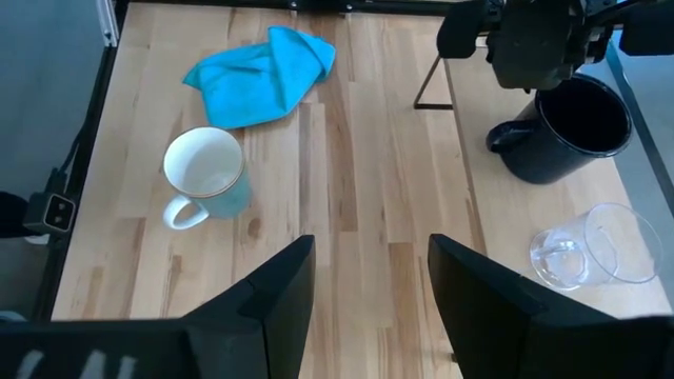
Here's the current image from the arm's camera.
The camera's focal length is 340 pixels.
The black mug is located 387 mm from the end effector's fingertips.
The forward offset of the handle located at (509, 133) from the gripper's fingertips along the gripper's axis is 265 mm.
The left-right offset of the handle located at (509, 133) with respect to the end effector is 165 mm right.
